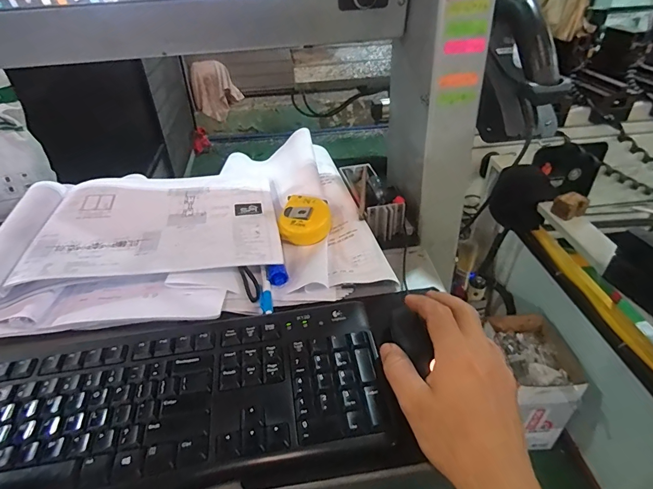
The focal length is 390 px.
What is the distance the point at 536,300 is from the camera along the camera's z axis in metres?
1.456

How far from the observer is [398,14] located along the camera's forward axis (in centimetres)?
48.4

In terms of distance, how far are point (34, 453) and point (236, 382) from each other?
159 mm

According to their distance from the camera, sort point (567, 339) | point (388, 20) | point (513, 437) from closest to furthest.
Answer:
point (513, 437), point (388, 20), point (567, 339)

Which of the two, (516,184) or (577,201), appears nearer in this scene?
(577,201)

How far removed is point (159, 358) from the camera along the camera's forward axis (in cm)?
36.8

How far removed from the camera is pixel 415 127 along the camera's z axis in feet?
1.911

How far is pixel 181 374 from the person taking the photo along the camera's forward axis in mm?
354

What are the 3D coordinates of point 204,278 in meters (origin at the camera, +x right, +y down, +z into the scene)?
(-0.135, 0.037, 0.435)

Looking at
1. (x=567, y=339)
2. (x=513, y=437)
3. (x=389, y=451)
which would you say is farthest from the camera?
(x=567, y=339)

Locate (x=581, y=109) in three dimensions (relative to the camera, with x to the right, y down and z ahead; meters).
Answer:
(1.038, -0.550, 1.597)

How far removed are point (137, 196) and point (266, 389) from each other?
1.166 feet

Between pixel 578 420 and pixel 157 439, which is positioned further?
pixel 578 420

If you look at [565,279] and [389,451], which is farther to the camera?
[565,279]

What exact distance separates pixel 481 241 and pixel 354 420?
152.1 cm

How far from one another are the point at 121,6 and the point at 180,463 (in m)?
0.474

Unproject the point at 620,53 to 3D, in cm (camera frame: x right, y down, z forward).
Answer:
(154.1, -100.3, 205.5)

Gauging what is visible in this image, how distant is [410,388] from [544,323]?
1.238m

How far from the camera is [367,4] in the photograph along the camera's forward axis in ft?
1.494

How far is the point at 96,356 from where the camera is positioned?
373mm

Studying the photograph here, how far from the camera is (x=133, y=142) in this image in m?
2.359

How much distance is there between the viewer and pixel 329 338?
1.232 ft

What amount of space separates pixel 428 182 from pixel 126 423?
16.17 inches
